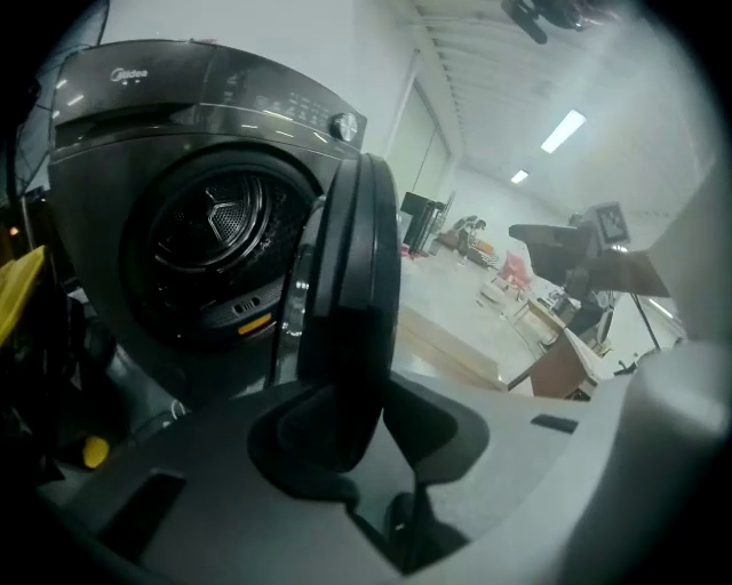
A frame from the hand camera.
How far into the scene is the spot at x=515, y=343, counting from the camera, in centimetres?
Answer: 186.6 cm.
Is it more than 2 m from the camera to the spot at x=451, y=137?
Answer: Yes.
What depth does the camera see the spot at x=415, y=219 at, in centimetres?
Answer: 233.0 cm.
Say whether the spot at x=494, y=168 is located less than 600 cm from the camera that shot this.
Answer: Yes.
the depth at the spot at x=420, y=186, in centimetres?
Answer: 330.5 cm.
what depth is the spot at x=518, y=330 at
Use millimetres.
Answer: 2168 mm.
